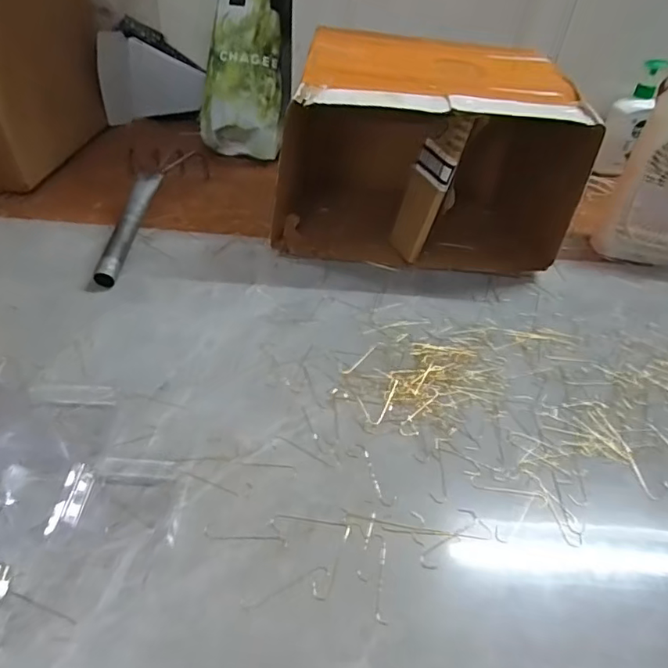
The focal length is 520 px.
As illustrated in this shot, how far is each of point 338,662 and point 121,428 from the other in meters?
0.26

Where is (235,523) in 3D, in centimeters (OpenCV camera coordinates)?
(-7.6, 14.6, 39.7)

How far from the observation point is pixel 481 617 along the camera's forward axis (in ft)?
1.18

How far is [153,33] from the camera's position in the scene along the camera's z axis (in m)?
0.90

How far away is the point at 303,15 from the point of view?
764 mm

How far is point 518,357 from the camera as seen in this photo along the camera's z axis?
55.9 centimetres

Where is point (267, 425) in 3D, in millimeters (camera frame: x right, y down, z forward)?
(-60, 83, 465)

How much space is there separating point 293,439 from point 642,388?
37.4 centimetres

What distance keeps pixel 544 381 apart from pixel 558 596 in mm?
224

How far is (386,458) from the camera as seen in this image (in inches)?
17.66

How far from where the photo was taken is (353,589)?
0.37 metres

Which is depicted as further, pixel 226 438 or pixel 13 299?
pixel 13 299

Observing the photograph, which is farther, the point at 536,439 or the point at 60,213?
the point at 60,213

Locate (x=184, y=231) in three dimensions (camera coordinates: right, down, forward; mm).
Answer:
(-203, -140, 700)

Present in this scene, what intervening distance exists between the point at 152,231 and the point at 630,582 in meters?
0.64

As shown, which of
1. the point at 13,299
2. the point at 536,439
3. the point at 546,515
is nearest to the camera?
the point at 546,515

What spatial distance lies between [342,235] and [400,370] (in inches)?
9.82

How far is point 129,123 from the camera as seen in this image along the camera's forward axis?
0.94 meters

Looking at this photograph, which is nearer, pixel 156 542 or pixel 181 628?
pixel 181 628

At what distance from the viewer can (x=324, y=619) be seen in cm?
35.1

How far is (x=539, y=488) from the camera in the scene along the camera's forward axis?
44.2 cm

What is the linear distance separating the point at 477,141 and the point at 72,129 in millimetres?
647

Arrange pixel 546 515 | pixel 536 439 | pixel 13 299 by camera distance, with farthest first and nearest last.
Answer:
pixel 13 299 > pixel 536 439 > pixel 546 515
